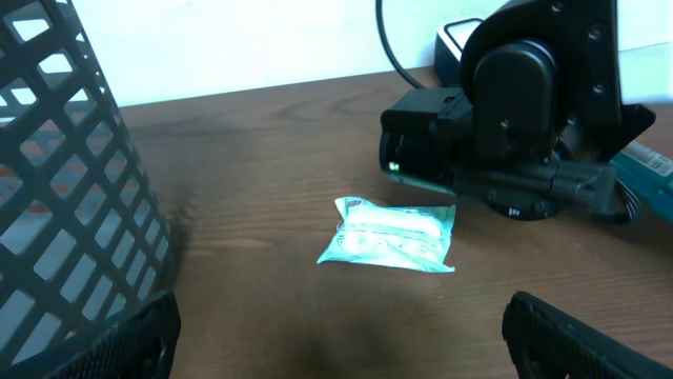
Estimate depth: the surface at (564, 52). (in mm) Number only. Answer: 143
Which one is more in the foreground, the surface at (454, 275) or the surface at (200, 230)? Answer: surface at (454, 275)
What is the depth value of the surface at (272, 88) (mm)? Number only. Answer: 582
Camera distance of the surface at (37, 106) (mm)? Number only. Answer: 165
